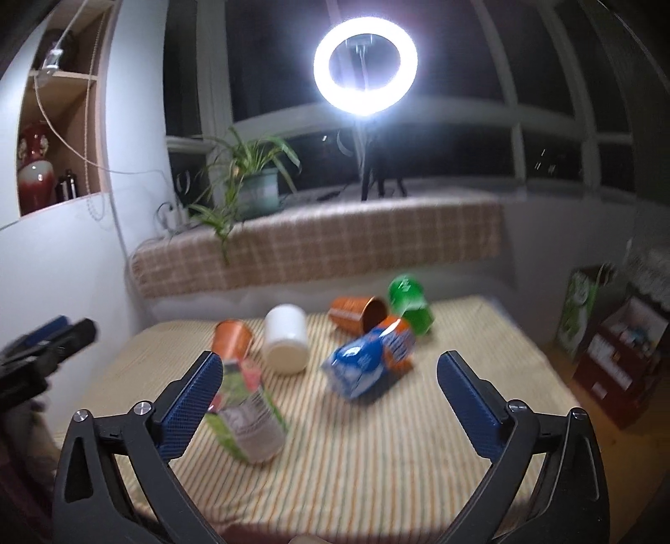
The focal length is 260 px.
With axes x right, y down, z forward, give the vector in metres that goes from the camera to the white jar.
(-0.062, 0.089, 0.341)
